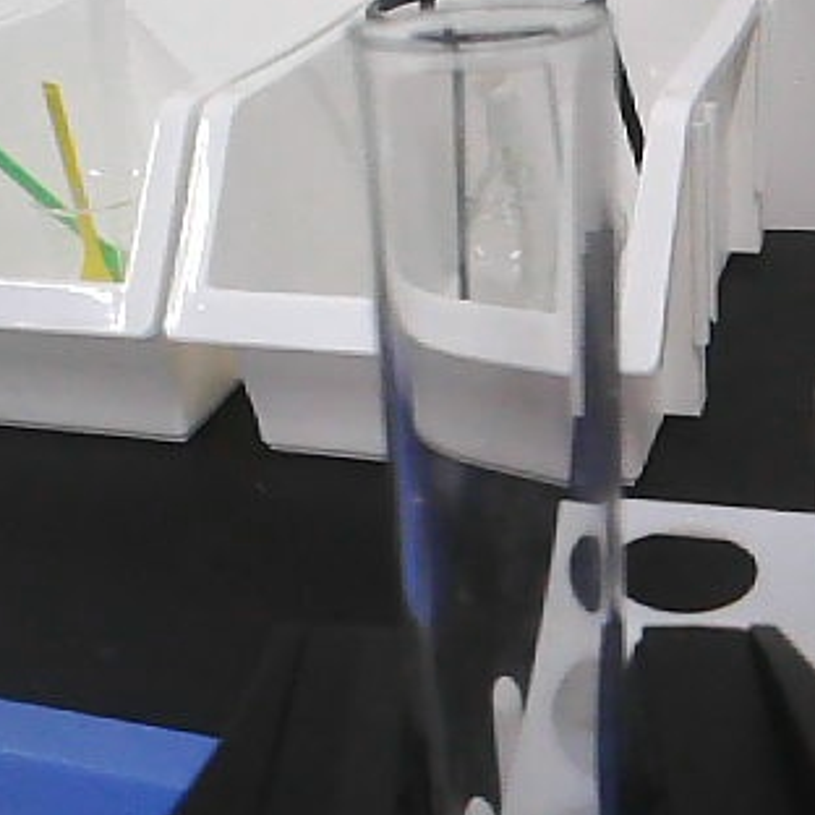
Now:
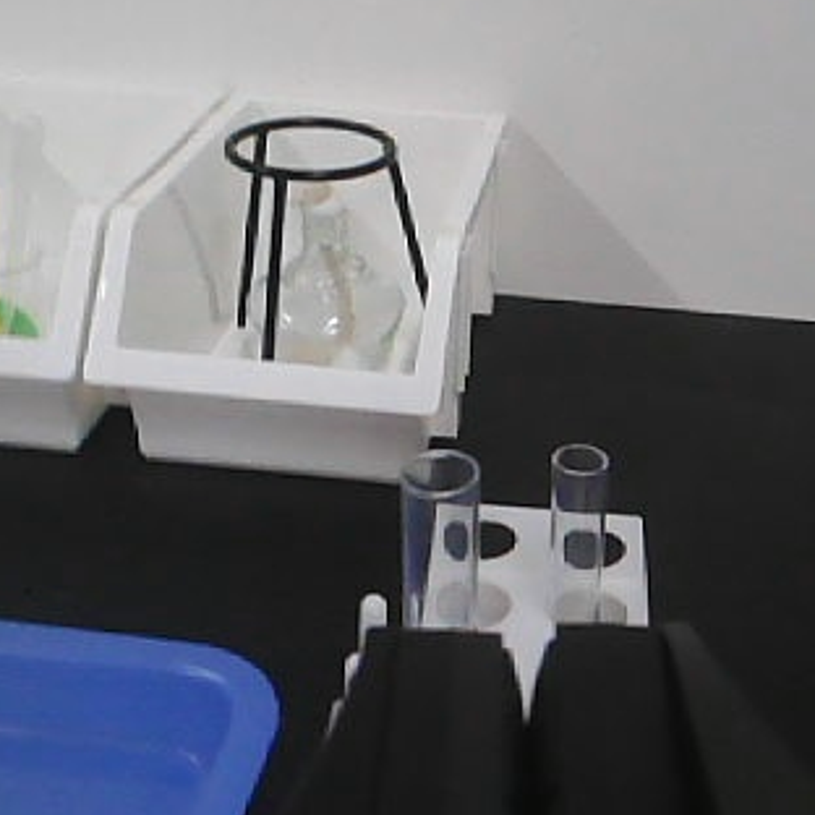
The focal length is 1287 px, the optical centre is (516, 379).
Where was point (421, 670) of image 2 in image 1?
on the gripper
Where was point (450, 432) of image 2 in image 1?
[692, 409]
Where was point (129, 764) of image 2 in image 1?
out of view
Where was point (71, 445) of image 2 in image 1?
[178, 431]
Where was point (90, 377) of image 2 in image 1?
[173, 331]
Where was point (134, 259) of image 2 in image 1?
[236, 166]
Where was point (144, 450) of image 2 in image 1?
[267, 437]
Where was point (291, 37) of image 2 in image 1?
out of view
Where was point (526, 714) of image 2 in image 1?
on the gripper
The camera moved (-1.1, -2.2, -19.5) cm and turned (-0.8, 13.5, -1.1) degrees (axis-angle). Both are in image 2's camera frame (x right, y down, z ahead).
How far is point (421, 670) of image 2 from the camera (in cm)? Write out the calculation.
Match in image 1: it moves with the camera, so can't triangulate
Depth ≈ 10.4 cm
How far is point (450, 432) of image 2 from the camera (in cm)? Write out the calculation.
Match in image 1: (692, 409)
Lens distortion: small
With the camera's turn undone = (692, 409) rotated by (0.8, -13.5, 1.1) degrees = (387, 391)
Disparity in x = 387 - 450 = -63 px
Pixels from centre = 387 - 516 = -129 px
Depth = (focal length · move right - pixels from centre · move ahead) / disparity = (1287 · (-1.1) - (-129) · (-19.5)) / (-63) = (-1415.7 - 2515.5) / (-63) = -3931.2 / (-63) = 62.4 cm
